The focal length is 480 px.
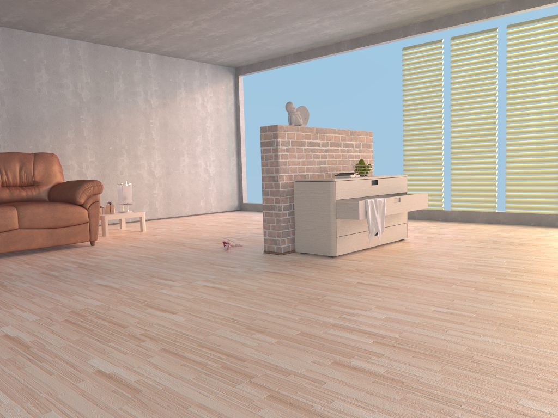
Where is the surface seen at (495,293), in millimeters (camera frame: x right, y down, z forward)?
(1156, 453, 2584)

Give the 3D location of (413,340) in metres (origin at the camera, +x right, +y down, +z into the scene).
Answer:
(0.54, 0.52, 1.93)

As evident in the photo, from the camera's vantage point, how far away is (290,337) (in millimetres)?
2006

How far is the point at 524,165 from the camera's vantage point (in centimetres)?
535

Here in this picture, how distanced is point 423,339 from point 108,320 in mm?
1442

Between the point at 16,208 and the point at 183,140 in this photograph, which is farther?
the point at 183,140

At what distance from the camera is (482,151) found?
564 centimetres

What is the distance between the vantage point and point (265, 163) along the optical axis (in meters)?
3.98

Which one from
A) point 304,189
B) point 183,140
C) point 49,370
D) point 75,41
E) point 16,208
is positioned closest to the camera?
point 49,370

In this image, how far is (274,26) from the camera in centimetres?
600

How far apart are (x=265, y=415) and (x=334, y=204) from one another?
245cm

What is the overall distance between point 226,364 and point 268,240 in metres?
2.32

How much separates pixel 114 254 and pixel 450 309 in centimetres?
296

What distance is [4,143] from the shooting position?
5733 millimetres

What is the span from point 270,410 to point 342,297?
1259 millimetres

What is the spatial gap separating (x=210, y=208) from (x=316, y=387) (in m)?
6.66

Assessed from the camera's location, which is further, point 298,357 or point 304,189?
point 304,189

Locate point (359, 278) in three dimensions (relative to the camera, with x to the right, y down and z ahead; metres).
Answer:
(0.50, 0.44, 3.02)

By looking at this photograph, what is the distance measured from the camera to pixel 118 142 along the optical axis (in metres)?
6.80

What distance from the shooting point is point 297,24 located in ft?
19.4

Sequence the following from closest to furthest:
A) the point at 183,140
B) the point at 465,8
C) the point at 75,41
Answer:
the point at 465,8, the point at 75,41, the point at 183,140

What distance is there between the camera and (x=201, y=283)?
9.94ft

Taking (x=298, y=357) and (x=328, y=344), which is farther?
(x=328, y=344)
